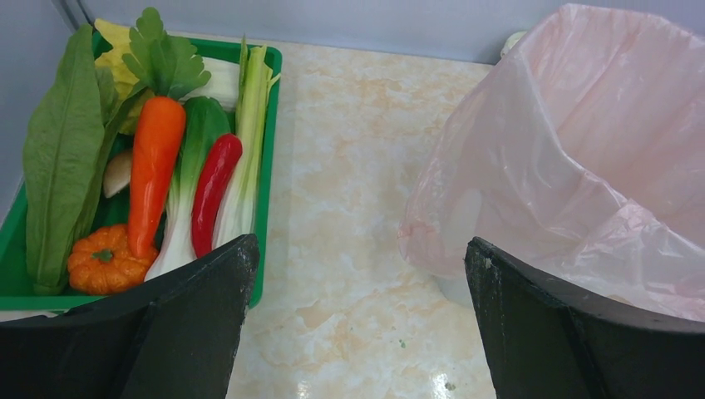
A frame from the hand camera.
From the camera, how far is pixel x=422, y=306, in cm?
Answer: 43.6 cm
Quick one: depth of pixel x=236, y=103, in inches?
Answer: 17.7 in
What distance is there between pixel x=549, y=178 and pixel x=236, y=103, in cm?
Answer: 37.3 cm
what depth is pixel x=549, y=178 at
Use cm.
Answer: 21.0 cm
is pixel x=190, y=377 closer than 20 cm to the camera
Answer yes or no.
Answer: yes
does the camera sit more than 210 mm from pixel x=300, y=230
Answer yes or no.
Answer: yes
